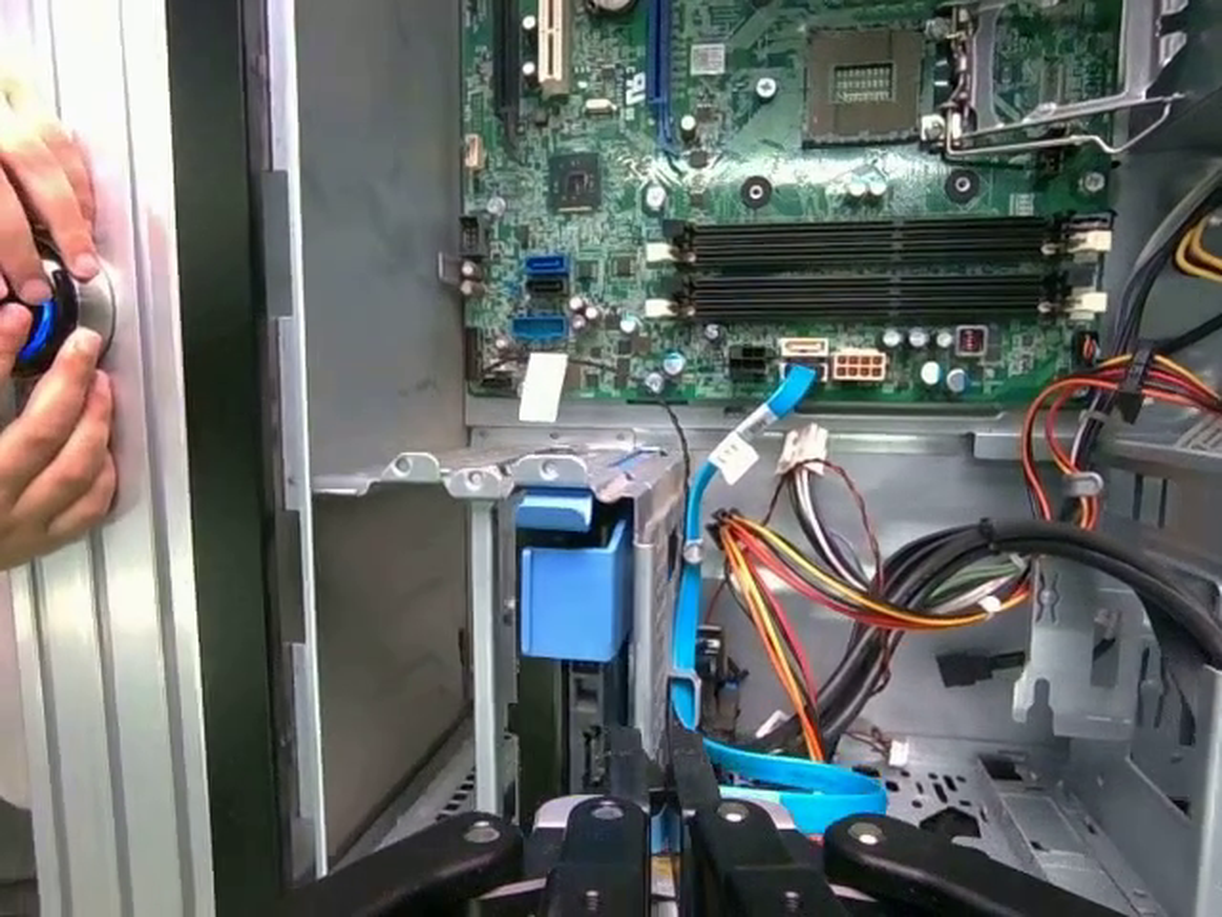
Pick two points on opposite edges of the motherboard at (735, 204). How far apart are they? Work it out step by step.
True size ≈ 24.6 cm
Edges: (464, 204), (1108, 204)
Size in the image = 1108 - 464 = 644 px
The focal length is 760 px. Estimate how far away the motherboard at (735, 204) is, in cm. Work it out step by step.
Depth = focal length · true size / size in the image = 760 · 24.6 / 644 = 29.0 cm
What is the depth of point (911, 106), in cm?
27.9
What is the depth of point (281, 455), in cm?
17.6
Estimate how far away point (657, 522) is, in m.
0.211
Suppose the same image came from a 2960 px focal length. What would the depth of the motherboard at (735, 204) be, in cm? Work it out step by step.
Depth = focal length · true size / size in the image = 2960 · 24.6 / 644 = 113.1 cm
